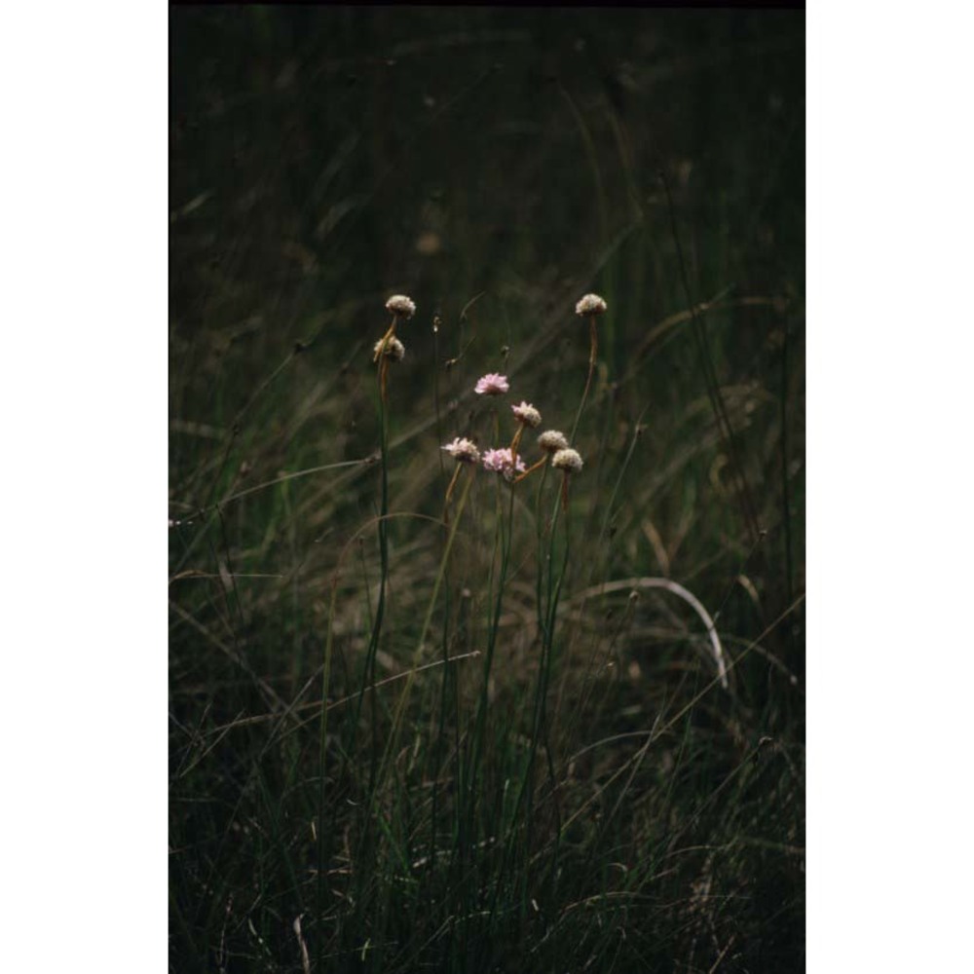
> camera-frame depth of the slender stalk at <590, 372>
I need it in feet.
Roughly 3.7 feet from the viewpoint.
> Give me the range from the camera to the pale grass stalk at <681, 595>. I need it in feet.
I'd say 4.8 feet.
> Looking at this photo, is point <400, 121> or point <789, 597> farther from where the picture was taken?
Point <400, 121> is the more distant one.
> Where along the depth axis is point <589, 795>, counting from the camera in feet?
Close to 4.3 feet.
